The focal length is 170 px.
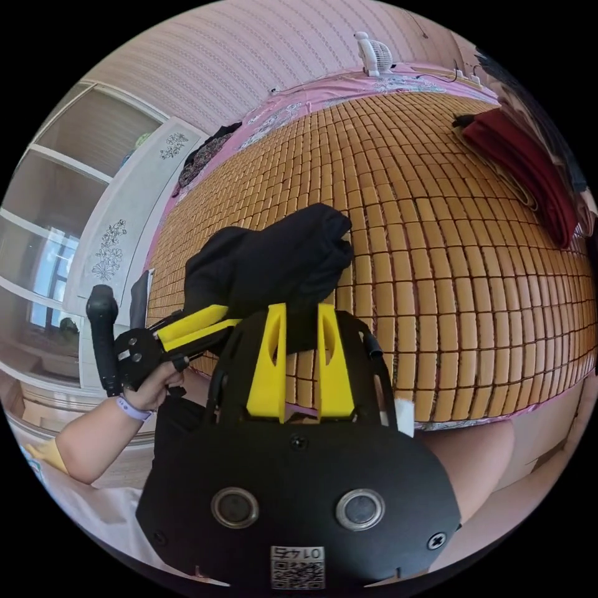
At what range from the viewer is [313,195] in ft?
1.38

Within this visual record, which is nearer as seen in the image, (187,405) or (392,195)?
(392,195)

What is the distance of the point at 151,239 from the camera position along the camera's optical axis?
1.39 m

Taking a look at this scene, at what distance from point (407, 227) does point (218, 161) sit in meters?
1.44

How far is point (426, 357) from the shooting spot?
0.744 feet

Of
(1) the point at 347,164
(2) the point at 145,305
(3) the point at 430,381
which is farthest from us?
(2) the point at 145,305

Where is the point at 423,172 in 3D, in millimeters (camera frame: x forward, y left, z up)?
(276, -291, 305)

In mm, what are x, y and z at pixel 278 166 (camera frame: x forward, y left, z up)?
(551, 77, 529)

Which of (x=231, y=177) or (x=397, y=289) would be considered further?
(x=231, y=177)

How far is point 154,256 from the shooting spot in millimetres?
1204

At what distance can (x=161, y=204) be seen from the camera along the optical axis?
141.8cm

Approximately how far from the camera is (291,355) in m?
0.34

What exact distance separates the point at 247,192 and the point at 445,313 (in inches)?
29.18

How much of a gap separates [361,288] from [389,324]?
82 millimetres

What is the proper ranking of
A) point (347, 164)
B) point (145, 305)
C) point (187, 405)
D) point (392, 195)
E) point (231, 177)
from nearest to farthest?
point (392, 195) < point (347, 164) < point (187, 405) < point (231, 177) < point (145, 305)

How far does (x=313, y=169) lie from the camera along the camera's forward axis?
451 millimetres

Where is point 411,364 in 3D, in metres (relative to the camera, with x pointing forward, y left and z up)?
(0.236, -0.180, -0.097)

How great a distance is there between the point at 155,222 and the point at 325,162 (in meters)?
1.95

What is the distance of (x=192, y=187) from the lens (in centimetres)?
116.2

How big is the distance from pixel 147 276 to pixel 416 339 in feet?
5.08

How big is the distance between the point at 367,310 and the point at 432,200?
0.28 meters

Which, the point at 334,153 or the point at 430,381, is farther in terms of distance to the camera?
the point at 334,153

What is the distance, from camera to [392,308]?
0.27 metres
